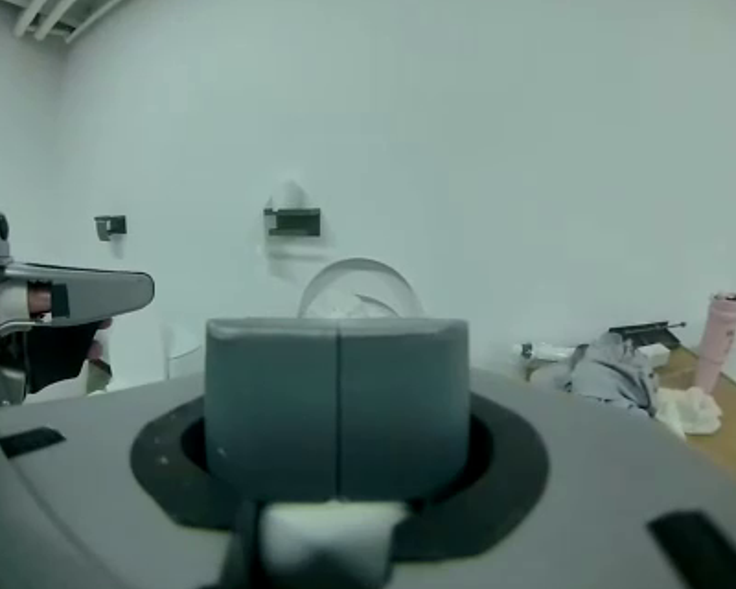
From the look of it, the spot at 197,173 is 97.9 cm from the camera.
Of the spot at 293,273 and the spot at 405,173, the lower depth value goes to the spot at 405,173.
The spot at 343,280 sits 76.0 cm from the camera.
